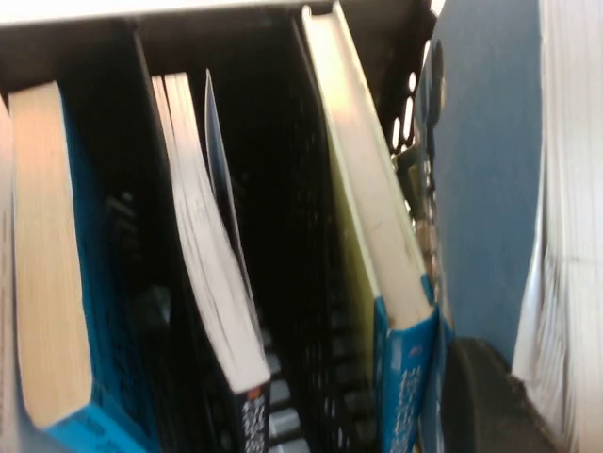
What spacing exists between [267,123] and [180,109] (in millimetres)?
86

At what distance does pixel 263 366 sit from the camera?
0.204 metres

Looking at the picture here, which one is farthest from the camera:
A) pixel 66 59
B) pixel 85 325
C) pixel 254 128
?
pixel 254 128

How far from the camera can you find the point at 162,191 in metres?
0.258

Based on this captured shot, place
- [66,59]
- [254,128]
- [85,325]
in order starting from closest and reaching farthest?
[85,325] < [66,59] < [254,128]

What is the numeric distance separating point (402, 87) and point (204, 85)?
13.4 cm

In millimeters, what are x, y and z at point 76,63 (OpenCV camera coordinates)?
(-107, -83, 279)

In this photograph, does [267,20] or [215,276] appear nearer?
[215,276]

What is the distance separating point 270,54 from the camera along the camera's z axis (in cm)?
30.9

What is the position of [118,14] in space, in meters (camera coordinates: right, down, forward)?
(-0.084, -0.103, 0.268)

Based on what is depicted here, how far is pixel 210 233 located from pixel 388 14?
179mm

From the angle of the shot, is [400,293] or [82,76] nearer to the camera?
[400,293]

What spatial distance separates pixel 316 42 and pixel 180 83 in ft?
0.236

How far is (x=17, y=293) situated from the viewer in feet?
0.697

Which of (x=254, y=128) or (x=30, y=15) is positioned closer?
(x=30, y=15)

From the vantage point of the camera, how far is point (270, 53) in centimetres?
30.9

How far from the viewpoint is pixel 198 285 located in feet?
0.729

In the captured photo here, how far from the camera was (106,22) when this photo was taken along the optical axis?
26.9cm

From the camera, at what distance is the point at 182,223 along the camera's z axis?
239mm

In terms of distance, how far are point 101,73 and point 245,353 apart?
16.8 cm

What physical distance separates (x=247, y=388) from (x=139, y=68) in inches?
6.63

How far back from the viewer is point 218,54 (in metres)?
0.300

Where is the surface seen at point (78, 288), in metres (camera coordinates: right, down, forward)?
(-0.083, 0.021, 0.218)
